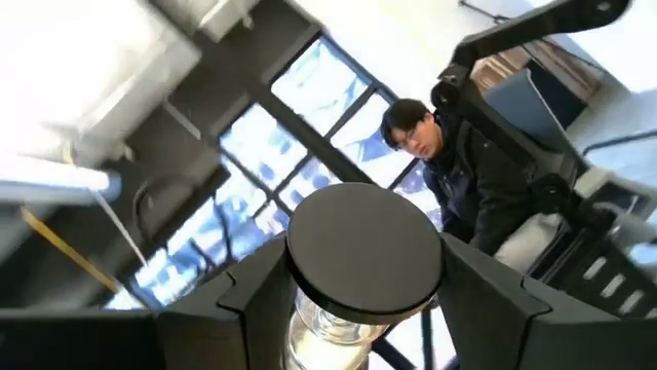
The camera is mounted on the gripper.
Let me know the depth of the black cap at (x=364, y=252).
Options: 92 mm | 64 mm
92 mm
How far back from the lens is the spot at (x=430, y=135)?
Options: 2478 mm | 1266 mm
1266 mm
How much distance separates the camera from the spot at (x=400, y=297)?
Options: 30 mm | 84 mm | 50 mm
84 mm
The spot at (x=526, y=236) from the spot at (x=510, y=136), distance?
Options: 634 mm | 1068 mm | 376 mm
634 mm
